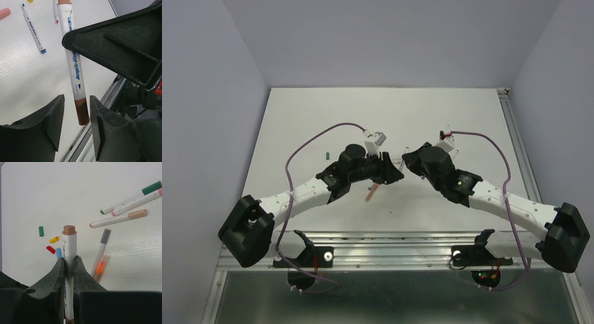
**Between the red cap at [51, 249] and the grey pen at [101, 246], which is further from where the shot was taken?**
The red cap

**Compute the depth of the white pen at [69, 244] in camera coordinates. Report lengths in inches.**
About 5.3 inches

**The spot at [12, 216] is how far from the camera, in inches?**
About 25.1 inches

